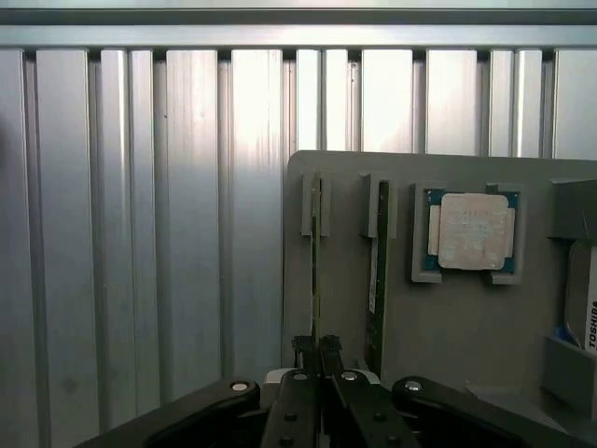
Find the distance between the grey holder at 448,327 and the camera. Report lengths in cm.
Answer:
22.2cm
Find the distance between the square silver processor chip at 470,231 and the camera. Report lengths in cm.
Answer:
20.6cm
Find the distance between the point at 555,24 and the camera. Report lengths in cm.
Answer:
22.5cm
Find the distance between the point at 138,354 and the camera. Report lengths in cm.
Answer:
23.1cm
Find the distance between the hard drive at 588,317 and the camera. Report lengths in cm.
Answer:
19.7cm
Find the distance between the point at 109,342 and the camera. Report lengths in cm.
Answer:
23.1cm
